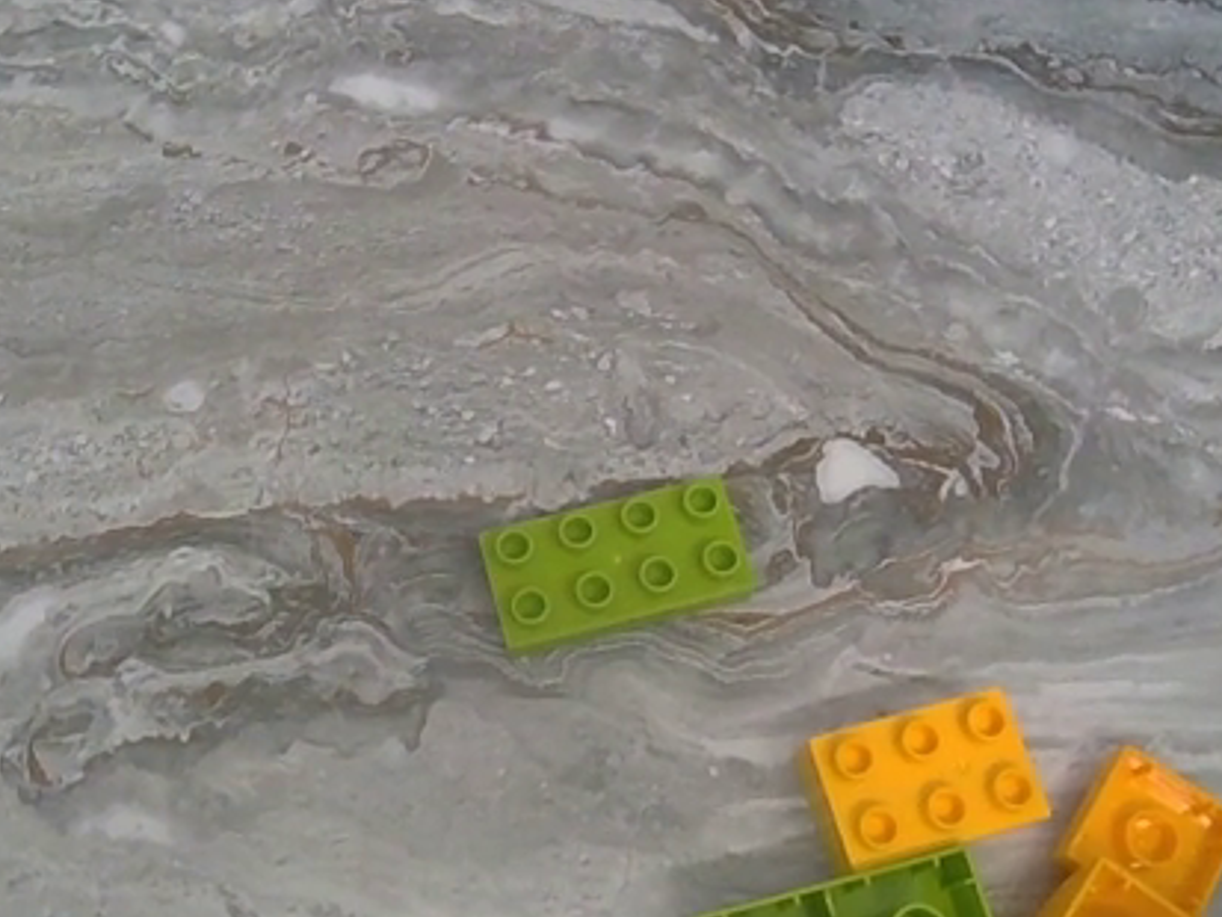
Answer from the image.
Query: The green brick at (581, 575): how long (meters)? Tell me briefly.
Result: The longest visible dimension of the green brick at (581, 575) is 0.063 meters.
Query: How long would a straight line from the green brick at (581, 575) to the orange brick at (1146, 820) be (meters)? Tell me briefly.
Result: Going straight from the green brick at (581, 575) to the orange brick at (1146, 820) covers 0.143 meters.
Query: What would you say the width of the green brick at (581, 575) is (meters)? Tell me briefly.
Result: A grasp on the green brick at (581, 575) requires a jaw opening of about 0.031 meters.
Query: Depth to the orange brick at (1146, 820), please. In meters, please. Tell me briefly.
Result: The distance between the lens and the orange brick at (1146, 820) is 0.265 meters.
